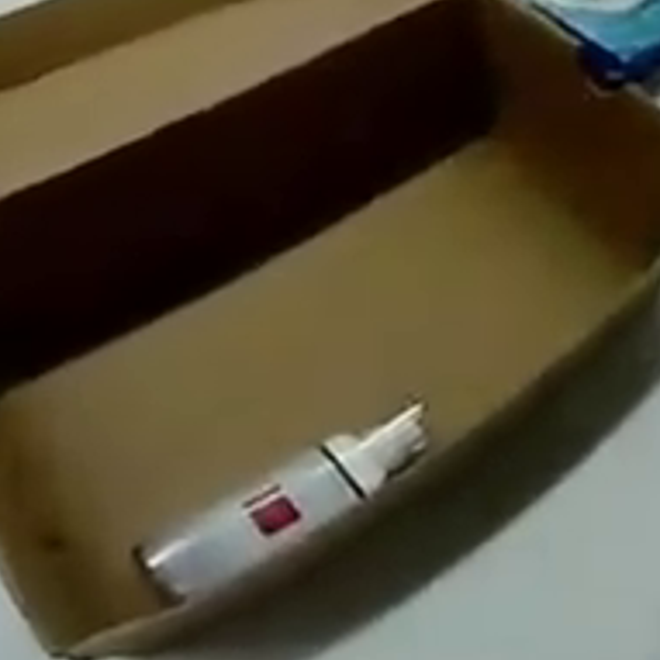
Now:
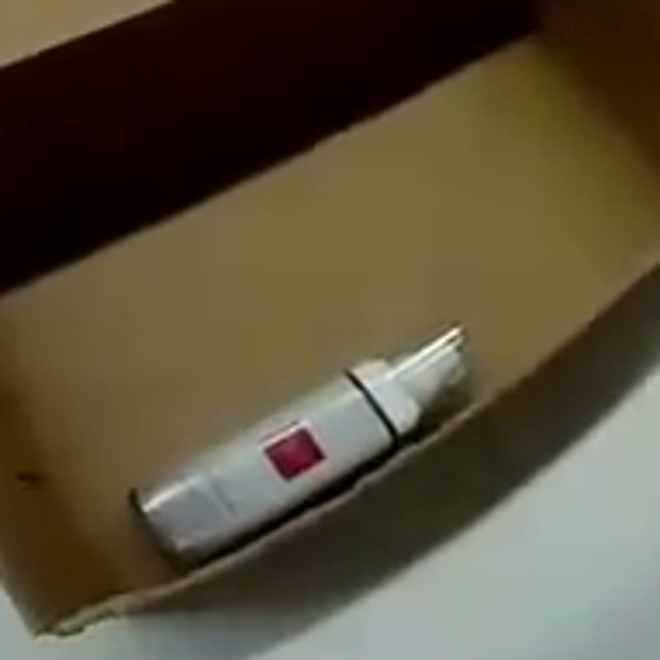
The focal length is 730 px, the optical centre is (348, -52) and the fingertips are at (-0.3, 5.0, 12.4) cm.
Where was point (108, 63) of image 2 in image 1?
[107, 184]
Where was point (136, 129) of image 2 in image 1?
[132, 239]
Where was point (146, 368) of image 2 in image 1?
[149, 446]
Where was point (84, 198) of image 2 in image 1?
[89, 300]
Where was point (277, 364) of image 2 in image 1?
[263, 439]
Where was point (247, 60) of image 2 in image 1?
[226, 175]
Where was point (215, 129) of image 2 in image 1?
[203, 235]
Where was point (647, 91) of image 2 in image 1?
[590, 183]
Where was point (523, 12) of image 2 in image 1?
[477, 115]
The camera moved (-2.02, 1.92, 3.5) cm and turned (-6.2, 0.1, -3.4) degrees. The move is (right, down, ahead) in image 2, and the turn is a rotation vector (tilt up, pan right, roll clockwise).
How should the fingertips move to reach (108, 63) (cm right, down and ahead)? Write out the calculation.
In image 1: (107, 184)
Lens distortion: too large to triangulate
Estimated depth: about 22.7 cm
Right of the camera: about -7.8 cm
Down from the camera: about 3.8 cm
Offset = (right, down, depth) - fingertips = (-7.8, 3.8, 22.7) - (-0.3, 5.0, 12.4) = (-7.5, -1.2, 10.3) cm
Between the fingers? no
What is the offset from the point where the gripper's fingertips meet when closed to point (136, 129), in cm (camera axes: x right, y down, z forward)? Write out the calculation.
In image 1: (132, 239)
Lens distortion: too large to triangulate
Estimated depth: about 24.8 cm
Right of the camera: about -7.6 cm
Down from the camera: about 6.5 cm
Offset = (right, down, depth) - fingertips = (-7.6, 6.5, 24.8) - (-0.3, 5.0, 12.4) = (-7.3, 1.5, 12.4) cm
Between the fingers? no
